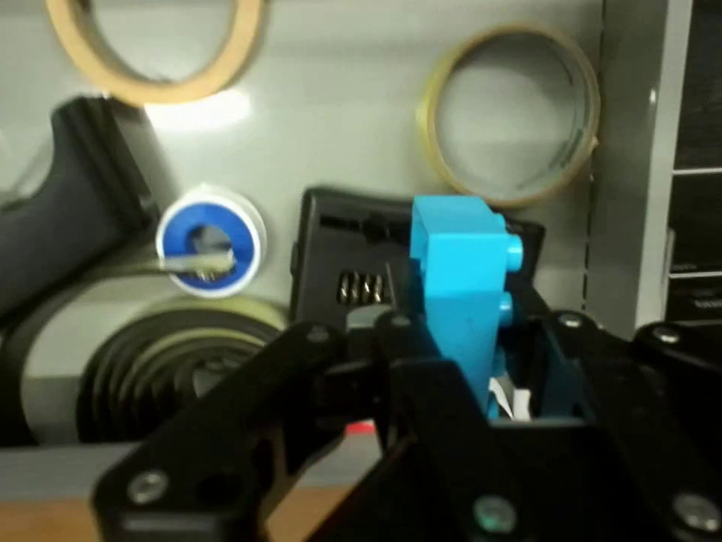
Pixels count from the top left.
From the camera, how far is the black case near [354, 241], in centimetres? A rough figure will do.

31

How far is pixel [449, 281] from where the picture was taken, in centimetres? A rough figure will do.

14

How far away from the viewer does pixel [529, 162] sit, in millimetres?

311

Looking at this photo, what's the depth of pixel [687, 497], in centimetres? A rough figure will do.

7

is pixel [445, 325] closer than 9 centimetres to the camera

no

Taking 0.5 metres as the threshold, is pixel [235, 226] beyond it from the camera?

no

